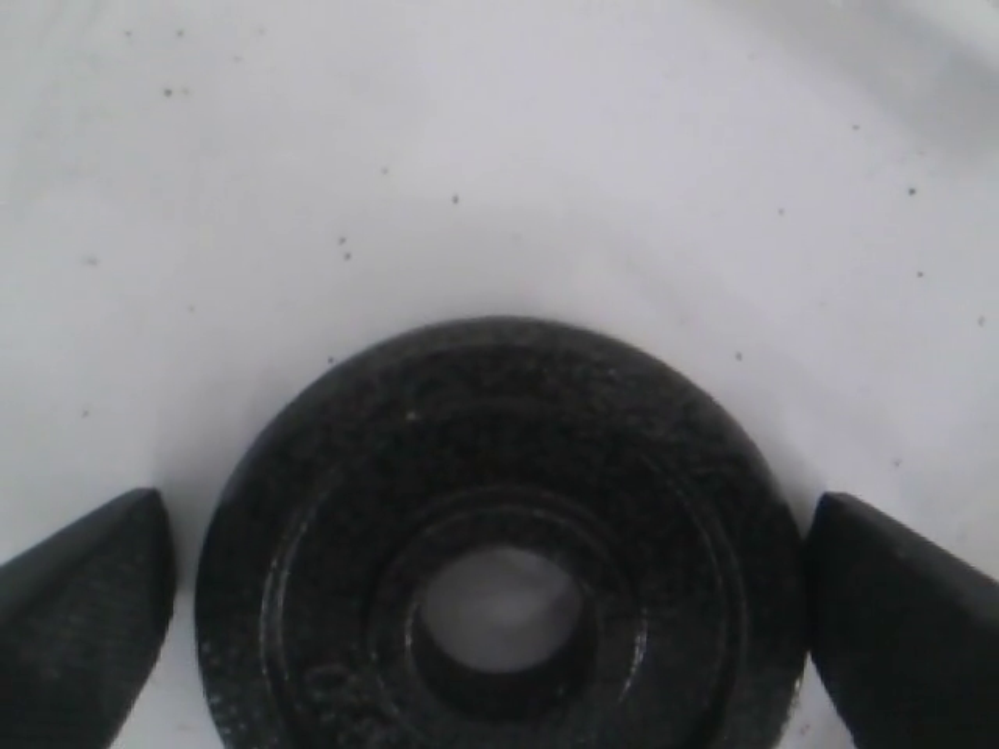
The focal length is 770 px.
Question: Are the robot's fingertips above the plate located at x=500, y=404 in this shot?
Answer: no

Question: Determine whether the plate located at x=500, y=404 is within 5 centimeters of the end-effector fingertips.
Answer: yes

